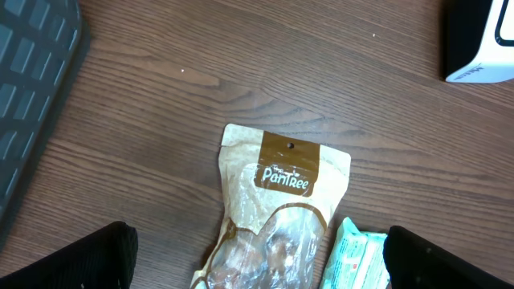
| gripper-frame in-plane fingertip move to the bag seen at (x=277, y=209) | right 21 mm, down 114 mm |
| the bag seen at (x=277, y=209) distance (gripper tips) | 191 mm |
